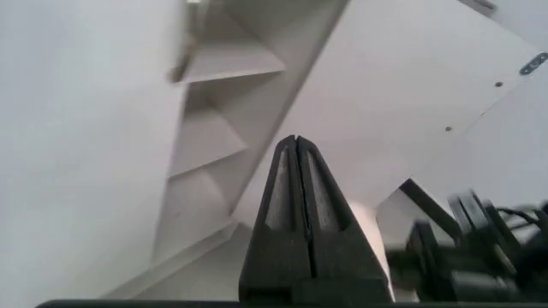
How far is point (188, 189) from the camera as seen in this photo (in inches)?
23.70

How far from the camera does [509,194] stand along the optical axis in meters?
1.061

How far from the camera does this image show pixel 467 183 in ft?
3.691

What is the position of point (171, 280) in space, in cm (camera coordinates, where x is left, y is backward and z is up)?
(22.5, -61.3, -27.5)

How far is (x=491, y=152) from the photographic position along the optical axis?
3.454 feet

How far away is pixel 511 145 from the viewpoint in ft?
3.305

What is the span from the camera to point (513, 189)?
1.037 m

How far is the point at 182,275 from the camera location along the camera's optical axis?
0.627m

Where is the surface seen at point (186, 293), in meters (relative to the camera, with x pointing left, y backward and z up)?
(0.189, -0.603, -0.300)

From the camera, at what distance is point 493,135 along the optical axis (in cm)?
103.6

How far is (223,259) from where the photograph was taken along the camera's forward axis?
0.679m
